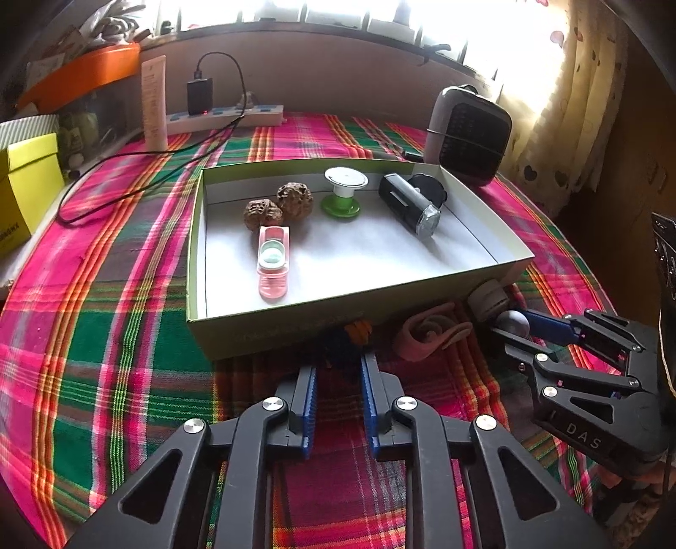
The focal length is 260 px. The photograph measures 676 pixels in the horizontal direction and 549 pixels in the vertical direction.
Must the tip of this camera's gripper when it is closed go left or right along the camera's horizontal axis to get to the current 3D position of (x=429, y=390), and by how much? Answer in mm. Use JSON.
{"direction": "right", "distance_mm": 49}

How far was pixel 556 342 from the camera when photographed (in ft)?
0.441

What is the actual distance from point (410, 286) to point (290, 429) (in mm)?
86

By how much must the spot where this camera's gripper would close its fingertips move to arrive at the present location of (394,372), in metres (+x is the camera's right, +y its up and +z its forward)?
(0.030, -0.011, 0.001)

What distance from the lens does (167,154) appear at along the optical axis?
0.867 ft

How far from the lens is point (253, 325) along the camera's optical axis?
0.341 feet

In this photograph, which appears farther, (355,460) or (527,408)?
(527,408)

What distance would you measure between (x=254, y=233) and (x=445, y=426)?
0.166 meters

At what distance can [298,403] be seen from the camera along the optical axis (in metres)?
0.081

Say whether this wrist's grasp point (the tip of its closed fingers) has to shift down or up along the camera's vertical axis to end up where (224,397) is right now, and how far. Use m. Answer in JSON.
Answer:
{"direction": "down", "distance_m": 0.018}

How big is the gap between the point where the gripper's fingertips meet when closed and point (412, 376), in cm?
4.3

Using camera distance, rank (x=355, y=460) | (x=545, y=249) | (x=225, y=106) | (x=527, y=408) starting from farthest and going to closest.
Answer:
(x=225, y=106)
(x=545, y=249)
(x=527, y=408)
(x=355, y=460)

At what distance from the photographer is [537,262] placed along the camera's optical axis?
232 mm

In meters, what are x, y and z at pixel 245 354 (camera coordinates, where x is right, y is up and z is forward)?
(-0.047, -0.035, 0.124)

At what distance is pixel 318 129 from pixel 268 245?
34.1cm

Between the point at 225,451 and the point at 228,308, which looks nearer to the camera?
the point at 225,451

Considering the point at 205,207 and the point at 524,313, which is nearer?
the point at 524,313

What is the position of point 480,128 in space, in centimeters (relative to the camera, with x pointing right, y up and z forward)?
(18.5, 20.5, 25.4)

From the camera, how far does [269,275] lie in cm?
13.3

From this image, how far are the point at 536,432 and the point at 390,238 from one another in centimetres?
18.1

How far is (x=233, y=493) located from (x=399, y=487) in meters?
0.085

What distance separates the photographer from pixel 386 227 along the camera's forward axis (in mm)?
209

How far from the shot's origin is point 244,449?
5.7cm

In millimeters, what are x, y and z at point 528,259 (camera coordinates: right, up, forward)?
(150, 21, 164)

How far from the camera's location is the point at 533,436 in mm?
109

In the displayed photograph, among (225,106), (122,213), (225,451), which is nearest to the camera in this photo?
(225,451)

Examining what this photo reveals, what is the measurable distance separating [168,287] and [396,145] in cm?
39.2
